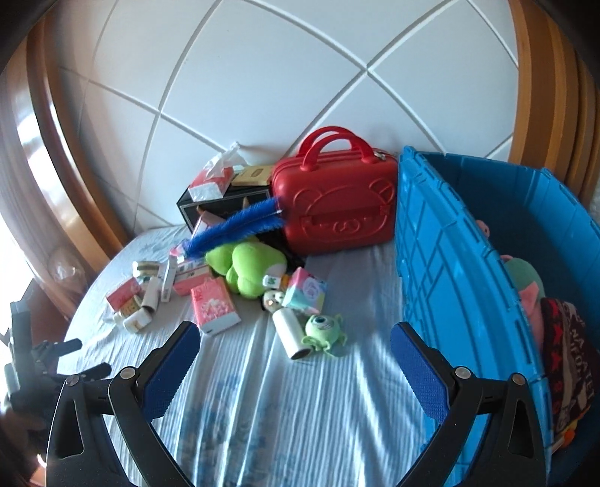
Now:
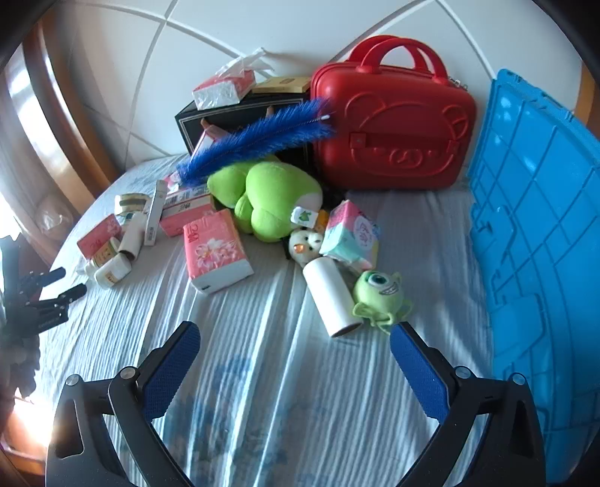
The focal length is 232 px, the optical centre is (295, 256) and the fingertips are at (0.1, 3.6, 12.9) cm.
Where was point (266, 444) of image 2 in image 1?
[250, 432]
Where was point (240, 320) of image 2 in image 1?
[233, 352]
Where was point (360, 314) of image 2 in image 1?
[307, 343]
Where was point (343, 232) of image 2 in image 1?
[295, 290]
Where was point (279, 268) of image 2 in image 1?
[258, 316]
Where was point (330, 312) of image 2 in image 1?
[290, 343]
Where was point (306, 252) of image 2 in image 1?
[274, 305]
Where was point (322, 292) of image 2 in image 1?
[284, 330]
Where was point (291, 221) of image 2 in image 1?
[263, 285]
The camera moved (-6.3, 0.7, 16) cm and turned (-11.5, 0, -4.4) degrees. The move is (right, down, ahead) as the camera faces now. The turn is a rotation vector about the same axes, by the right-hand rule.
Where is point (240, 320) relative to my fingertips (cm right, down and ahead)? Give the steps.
Match in image 1: (233, 352)
Lens distortion: too large to triangulate
Depth by eye ~ 31.0 cm
Right of the camera ~ -7.7 cm
Down from the camera ~ 9.1 cm
Offset = (right, down, depth) - fingertips = (-7.7, 9.1, 31.0) - (0.1, 3.6, 12.9) = (-7.8, 5.5, 18.1) cm
Would the fingertips close on that exact spot? no
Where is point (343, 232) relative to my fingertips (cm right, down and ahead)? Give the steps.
Match in image 1: (295, 290)
Lens distortion: small
Without the rotation = (295, 290) rotated by (11.5, 0, 4.4) degrees = (294, 243)
Parallax in x = 294 - 343 = -49 px
Pixels from centre = 294 - 295 = -1 px
Depth = (focal length * move right - pixels from centre * move ahead) / parallax = (232 * (-6.3) - (-1) * 16) / (-49) = (-1461.6 - (-16)) / (-49) = -1445.6 / (-49) = 29.5 cm
Right of the camera = (x - centre x) * depth / focal length = (343 - 295) * 29.5 / 232 = 6.1 cm
Down from the camera = (y - centre y) * depth / focal length = (232 - 256) * 29.5 / 232 = -3.1 cm
Offset = (right, down, depth) - fingertips = (6.1, -3.1, 29.5) - (0.1, 3.6, 12.9) = (6.0, -6.7, 16.6) cm
Would the fingertips close on that exact spot? no
